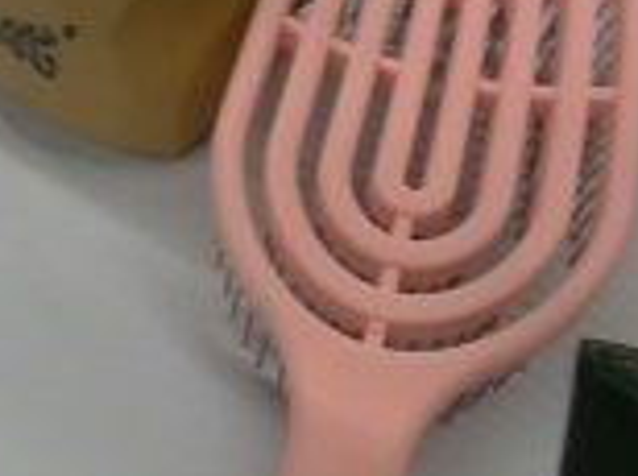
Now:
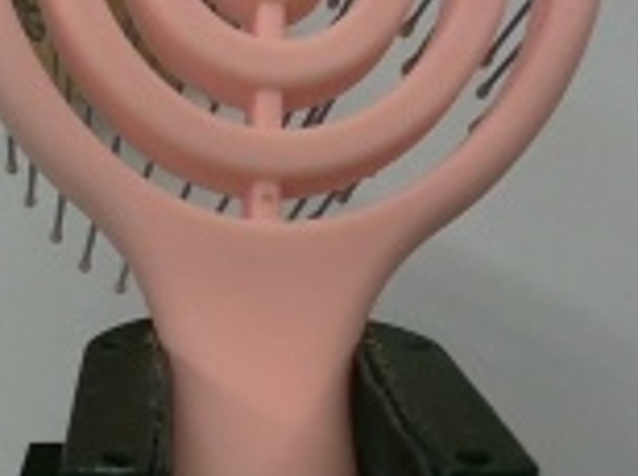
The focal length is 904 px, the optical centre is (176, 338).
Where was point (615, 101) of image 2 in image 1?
out of view
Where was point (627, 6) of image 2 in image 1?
out of view
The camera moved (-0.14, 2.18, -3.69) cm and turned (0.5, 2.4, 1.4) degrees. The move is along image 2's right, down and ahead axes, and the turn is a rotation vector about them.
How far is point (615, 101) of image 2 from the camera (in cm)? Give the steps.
In image 1: out of view, so can't triangulate
Estimated depth ≈ 23.5 cm
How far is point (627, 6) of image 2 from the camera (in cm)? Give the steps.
In image 1: out of view, so can't triangulate
Estimated depth ≈ 25.2 cm
